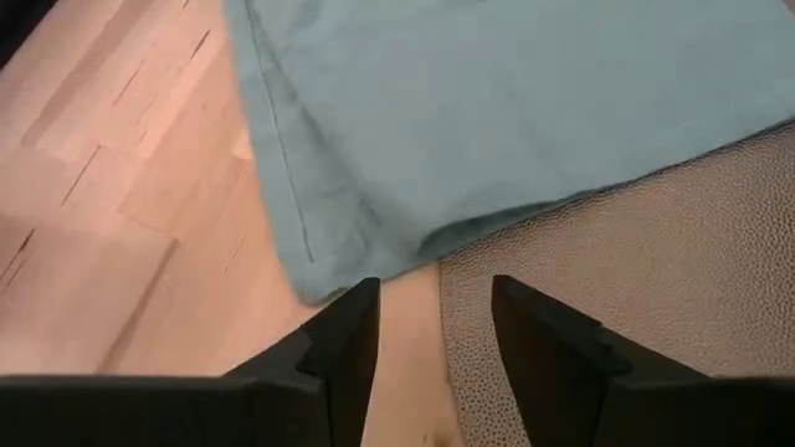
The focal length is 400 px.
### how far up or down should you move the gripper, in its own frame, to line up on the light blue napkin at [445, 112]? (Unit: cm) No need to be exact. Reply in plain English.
The up/down offset of the light blue napkin at [445, 112] from the tool axis, in the gripper's own frame, is 4 cm up.

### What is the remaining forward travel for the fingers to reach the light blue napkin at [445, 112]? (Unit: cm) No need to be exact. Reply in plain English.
Moving straight along its axis, the tool tip reaches the level of the light blue napkin at [445, 112] after 9 cm.

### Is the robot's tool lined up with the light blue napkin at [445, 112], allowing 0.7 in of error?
No

